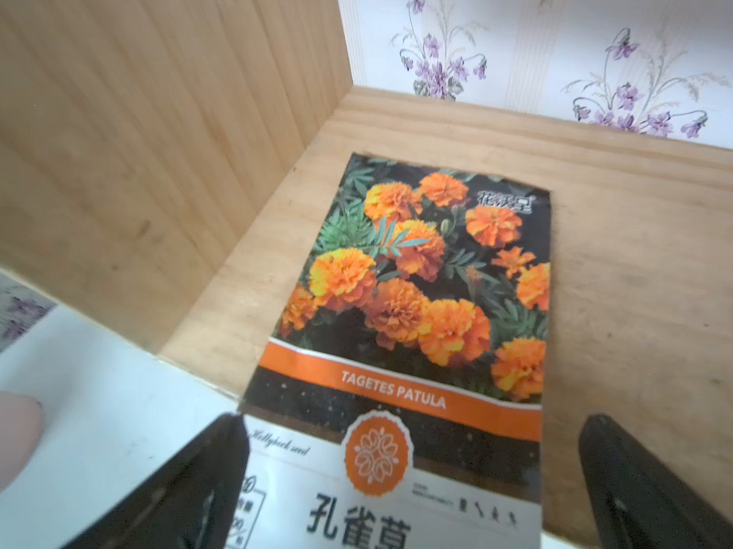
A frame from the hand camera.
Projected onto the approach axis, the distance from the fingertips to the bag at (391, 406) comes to three centimetres.
